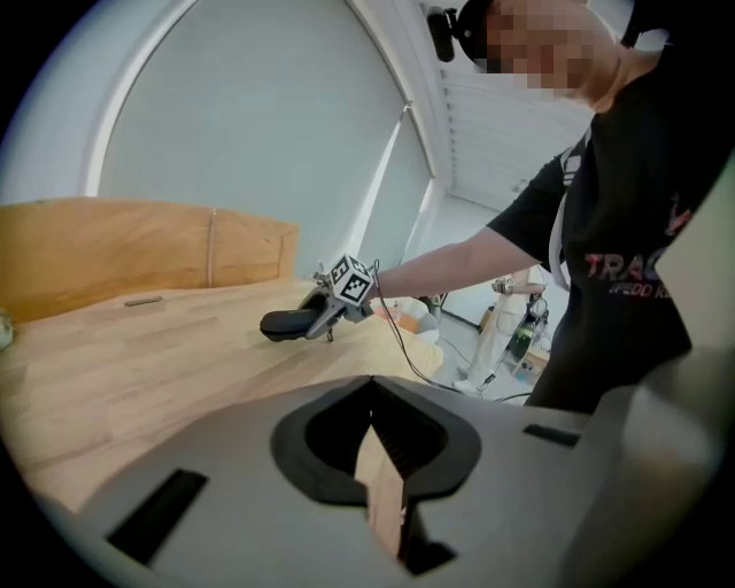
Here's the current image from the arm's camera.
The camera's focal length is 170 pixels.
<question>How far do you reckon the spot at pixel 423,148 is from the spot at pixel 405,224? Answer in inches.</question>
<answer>Approximately 44.4 inches.</answer>
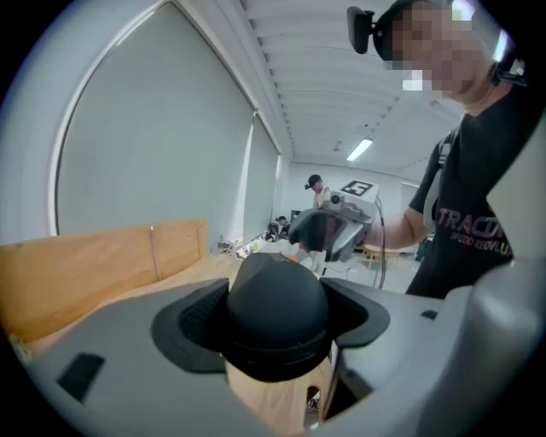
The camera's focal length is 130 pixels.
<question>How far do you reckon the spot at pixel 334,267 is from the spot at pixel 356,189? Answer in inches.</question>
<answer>Approximately 108.6 inches.</answer>
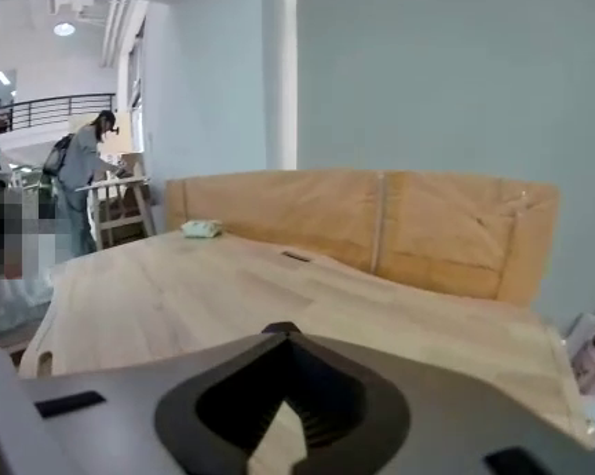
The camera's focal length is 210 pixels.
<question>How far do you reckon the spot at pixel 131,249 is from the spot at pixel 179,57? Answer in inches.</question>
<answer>Approximately 50.8 inches.</answer>
